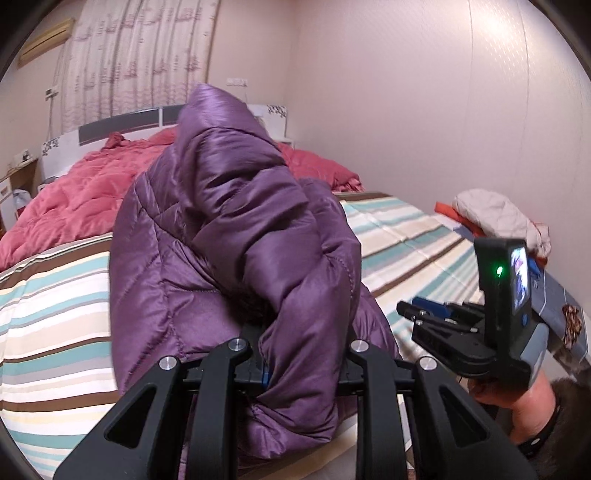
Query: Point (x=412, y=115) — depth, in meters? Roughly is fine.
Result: 1.21m
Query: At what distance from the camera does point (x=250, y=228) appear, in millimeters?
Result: 94mm
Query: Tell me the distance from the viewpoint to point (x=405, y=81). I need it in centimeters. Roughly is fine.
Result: 114cm
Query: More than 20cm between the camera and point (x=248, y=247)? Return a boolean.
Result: False
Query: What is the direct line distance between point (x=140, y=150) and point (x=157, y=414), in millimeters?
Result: 1802mm
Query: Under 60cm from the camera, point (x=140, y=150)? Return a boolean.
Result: False
